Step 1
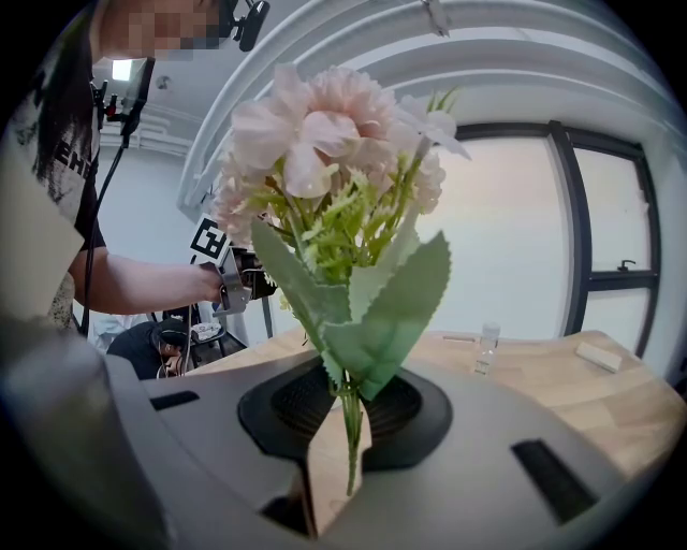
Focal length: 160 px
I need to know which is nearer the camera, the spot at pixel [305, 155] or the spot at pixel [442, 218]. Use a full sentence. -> Of the two, the spot at pixel [305, 155] and the spot at pixel [442, 218], the one nearest the camera is the spot at pixel [305, 155].
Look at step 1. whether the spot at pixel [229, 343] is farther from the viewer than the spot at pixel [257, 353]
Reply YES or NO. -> YES
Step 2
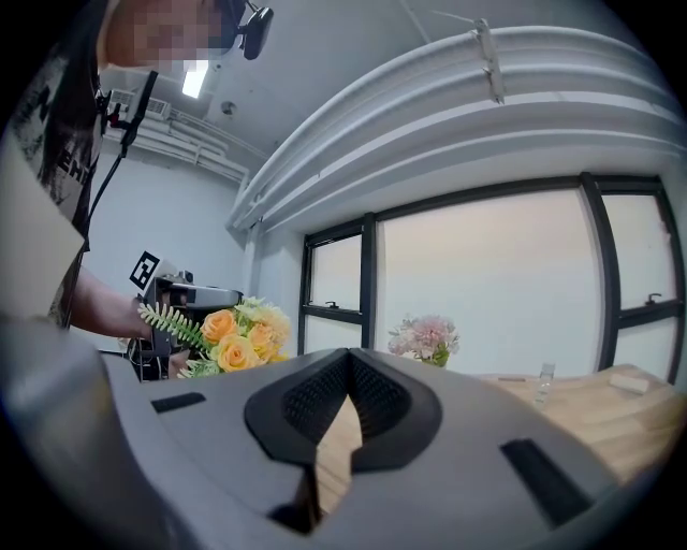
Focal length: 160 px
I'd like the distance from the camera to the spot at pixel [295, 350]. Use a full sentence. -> From where the picture was taken, the spot at pixel [295, 350] is about 1.699 m away.
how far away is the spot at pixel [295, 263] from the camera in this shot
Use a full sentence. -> The camera sees the spot at pixel [295, 263] at a depth of 1.774 m.
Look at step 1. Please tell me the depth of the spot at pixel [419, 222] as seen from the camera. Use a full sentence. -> From where the picture was taken, the spot at pixel [419, 222] is about 0.848 m away.
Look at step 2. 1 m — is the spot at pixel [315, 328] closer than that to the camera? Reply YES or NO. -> NO
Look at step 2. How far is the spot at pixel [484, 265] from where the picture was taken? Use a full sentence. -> Along the camera's viewing axis, the spot at pixel [484, 265] is 0.787 m out.
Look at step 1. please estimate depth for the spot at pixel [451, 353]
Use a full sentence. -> Seen from the camera, the spot at pixel [451, 353] lies at a depth of 0.478 m.
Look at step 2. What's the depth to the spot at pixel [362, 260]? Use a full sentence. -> The scene depth at the spot at pixel [362, 260] is 1.279 m.
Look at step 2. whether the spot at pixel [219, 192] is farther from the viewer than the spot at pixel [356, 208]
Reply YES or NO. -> YES
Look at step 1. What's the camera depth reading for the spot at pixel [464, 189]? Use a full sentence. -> From the lens, the spot at pixel [464, 189] is about 0.696 m away.
